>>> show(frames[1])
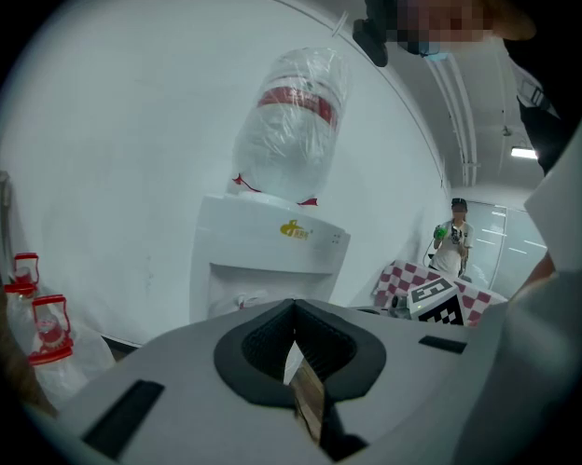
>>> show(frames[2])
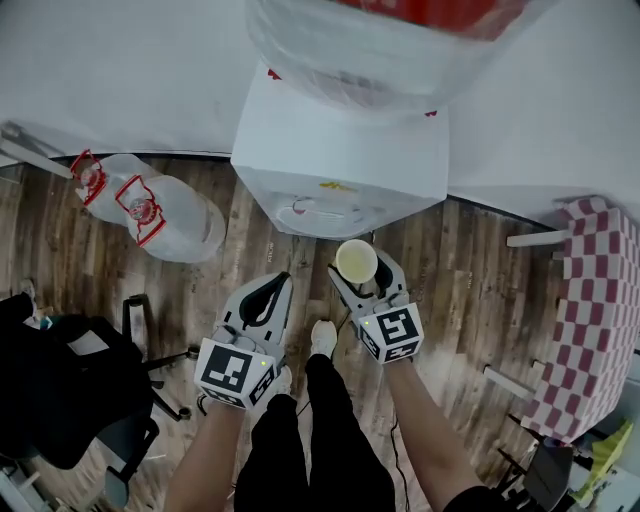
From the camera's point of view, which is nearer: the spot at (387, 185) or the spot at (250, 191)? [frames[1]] Looks like the spot at (250, 191).
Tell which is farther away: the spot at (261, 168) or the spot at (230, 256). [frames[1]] It's the spot at (261, 168).
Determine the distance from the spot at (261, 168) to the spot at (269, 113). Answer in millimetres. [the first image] Best guess: 114 millimeters.
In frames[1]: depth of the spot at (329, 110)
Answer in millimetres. Maybe 245 millimeters.
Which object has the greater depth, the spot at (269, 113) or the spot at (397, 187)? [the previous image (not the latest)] The spot at (397, 187) lies farther out.
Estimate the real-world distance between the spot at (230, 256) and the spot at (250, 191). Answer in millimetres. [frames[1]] Roughly 155 millimeters in a straight line.
